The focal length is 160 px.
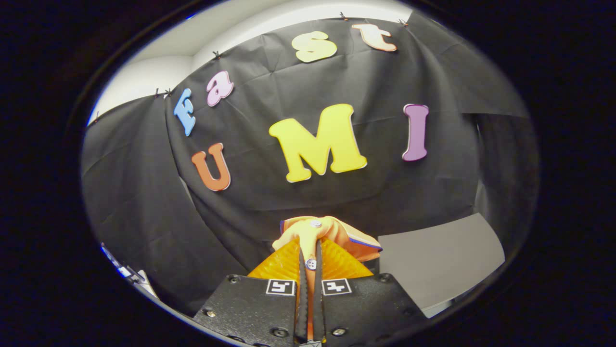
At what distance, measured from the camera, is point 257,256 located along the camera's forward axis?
1.040 m

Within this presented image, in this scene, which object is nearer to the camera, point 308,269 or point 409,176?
point 308,269

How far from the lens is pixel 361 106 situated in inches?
21.23

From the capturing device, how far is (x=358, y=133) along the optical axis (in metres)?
0.590

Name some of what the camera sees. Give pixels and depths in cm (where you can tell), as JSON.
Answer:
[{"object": "black cloth", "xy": [144, 202]}, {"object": "orange garment", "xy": [319, 233], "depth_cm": 13.7}]

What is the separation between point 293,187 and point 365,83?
2.046 feet

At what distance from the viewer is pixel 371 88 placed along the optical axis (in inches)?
19.60

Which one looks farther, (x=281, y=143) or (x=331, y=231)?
(x=281, y=143)

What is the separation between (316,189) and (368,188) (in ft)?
0.810

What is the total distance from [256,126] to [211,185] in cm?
52.9

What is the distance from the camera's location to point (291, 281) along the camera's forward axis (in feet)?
0.207

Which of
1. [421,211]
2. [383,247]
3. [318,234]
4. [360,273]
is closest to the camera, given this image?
[360,273]

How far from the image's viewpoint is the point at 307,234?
134 mm

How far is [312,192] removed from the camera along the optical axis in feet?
2.401

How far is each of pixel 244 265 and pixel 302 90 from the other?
1497 mm

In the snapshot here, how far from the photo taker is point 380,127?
0.567m

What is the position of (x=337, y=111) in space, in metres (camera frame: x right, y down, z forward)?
(0.099, -0.289, 0.556)

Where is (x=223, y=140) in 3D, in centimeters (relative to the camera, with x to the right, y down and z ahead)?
(-46.9, -21.0, 69.9)
